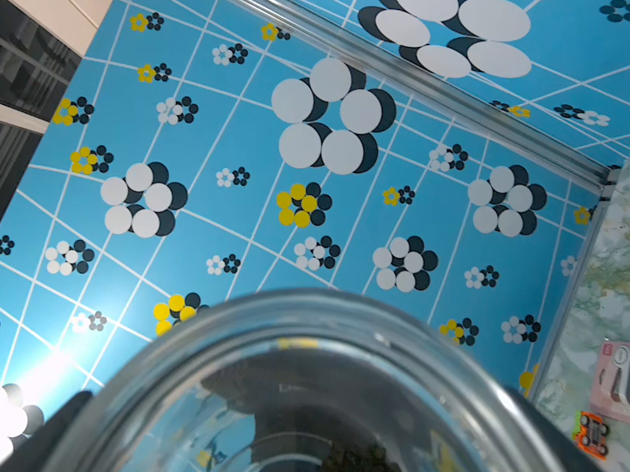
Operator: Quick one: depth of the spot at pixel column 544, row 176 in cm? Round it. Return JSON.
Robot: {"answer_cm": 84}
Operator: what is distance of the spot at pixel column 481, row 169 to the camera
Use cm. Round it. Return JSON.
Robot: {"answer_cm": 82}
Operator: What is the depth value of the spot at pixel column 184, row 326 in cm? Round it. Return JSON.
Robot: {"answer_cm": 8}
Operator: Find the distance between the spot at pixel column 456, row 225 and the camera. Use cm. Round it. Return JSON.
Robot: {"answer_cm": 82}
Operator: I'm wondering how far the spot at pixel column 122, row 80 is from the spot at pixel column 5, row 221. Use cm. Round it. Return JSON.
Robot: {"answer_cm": 32}
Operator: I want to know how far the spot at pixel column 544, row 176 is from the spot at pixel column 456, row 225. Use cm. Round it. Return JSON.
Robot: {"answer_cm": 19}
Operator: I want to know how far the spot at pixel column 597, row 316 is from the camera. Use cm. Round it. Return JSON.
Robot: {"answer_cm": 69}
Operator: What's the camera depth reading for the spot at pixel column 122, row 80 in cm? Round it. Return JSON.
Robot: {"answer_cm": 75}
